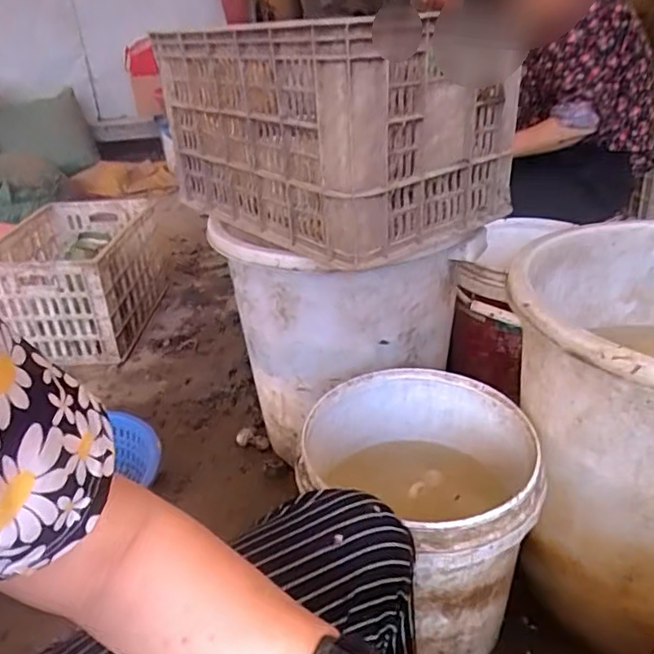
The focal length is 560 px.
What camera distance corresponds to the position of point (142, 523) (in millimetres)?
340

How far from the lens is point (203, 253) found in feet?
7.666

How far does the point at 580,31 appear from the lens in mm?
1559

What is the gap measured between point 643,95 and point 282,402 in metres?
1.357

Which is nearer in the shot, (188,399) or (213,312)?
(188,399)

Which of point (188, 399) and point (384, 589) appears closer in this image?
point (384, 589)

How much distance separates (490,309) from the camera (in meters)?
1.054

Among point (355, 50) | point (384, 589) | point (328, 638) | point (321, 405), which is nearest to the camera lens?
point (328, 638)

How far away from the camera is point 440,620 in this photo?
2.260 ft

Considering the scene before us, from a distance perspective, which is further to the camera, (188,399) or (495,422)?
(188,399)

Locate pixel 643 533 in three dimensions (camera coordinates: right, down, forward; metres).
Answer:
(0.363, 0.237, 0.661)

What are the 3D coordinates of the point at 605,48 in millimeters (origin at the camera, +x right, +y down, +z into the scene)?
(796, -796, 1602)

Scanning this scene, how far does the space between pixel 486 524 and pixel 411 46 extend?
23.16 inches

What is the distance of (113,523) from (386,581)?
0.237 metres

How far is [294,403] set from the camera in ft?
3.389

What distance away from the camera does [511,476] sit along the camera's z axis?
798 millimetres

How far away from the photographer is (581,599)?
795 millimetres

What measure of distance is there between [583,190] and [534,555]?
2.940ft

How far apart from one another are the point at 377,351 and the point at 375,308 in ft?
0.284

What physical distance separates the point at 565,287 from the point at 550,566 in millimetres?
419

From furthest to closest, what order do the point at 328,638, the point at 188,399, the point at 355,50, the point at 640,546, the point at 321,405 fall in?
the point at 188,399
the point at 321,405
the point at 640,546
the point at 355,50
the point at 328,638

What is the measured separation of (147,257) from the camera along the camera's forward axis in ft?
6.220

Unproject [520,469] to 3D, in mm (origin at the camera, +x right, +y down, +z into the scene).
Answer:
(266, 196, 788)
